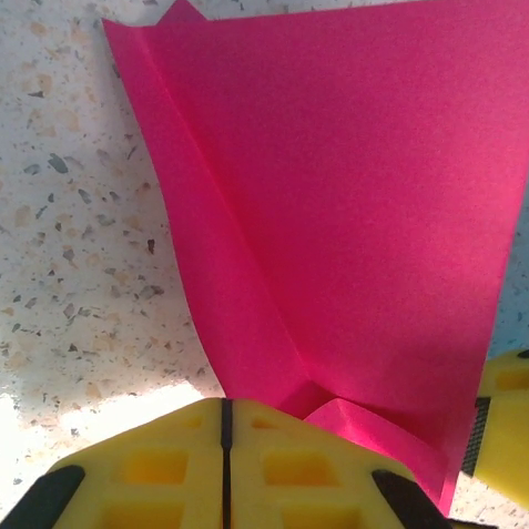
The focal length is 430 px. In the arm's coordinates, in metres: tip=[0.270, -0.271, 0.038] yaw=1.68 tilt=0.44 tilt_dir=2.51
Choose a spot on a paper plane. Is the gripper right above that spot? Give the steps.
Paper plane: pixel (344, 196)
Where the gripper would land: (197, 370)
Offset right in the image ~ 0.031 m
Offset up in the image ~ 0.048 m
Image right, in the arm's axes = (cos(yaw), sin(yaw)) = (cos(1.68), sin(1.68)) = (-0.109, 0.994)
Image up, in the arm's axes = (-sin(yaw), cos(yaw)) = (-0.994, -0.109)
Move = offset right * image right + offset up * image up = 0.031 * (-0.109, 0.994) + 0.048 * (-0.994, -0.109) = (-0.051, 0.026) m
Goal = tip + move = (0.270, -0.271) + (-0.051, 0.026) = (0.219, -0.245) m
Length of the move = sqrt((-0.051)**2 + 0.026**2) = 0.057 m
Lined up (within 0.02 m)? 0.057 >= 0.02, so no
